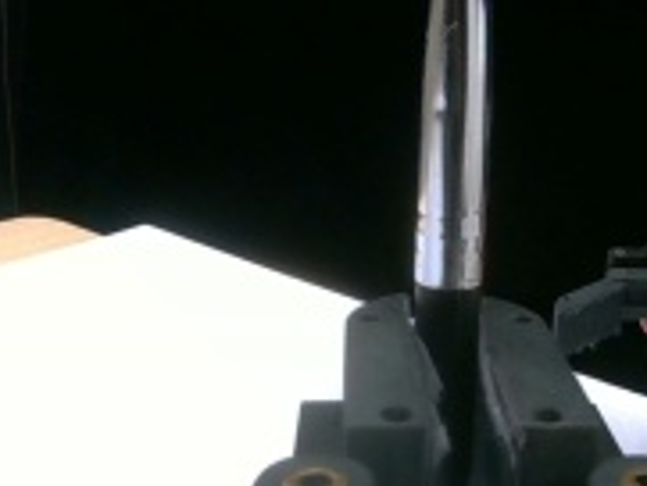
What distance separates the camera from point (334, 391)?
416 mm

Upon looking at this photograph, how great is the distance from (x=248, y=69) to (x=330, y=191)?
24.5 centimetres

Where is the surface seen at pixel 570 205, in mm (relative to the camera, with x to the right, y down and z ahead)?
(361, -54, 1120)

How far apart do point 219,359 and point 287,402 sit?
0.053 metres

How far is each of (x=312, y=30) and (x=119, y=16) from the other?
0.383 meters

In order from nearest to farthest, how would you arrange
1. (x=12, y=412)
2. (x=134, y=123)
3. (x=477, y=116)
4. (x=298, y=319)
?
(x=477, y=116)
(x=12, y=412)
(x=298, y=319)
(x=134, y=123)

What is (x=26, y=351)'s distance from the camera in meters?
0.390

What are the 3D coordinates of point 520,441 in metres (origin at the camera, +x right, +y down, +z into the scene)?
(0.020, 0.020, 0.075)

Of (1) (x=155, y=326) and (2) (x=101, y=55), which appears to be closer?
(1) (x=155, y=326)

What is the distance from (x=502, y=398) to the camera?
0.273 ft

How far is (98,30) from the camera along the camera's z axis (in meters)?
1.447

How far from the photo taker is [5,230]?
59.9cm

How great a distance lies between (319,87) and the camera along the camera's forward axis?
1.269 metres

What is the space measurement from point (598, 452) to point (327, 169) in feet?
4.014

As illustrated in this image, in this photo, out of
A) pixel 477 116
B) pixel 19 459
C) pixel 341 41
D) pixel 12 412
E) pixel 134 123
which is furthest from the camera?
pixel 134 123

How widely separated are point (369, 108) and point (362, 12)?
0.144 m

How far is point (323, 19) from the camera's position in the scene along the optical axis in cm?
124.7

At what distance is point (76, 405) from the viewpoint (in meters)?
0.353

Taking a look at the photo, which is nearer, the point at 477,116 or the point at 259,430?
the point at 477,116

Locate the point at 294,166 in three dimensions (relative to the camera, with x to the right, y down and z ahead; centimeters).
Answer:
(-4.6, -12.6, 131.7)

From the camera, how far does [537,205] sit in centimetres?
114.1

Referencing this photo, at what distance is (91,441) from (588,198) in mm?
927

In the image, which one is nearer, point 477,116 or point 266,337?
point 477,116
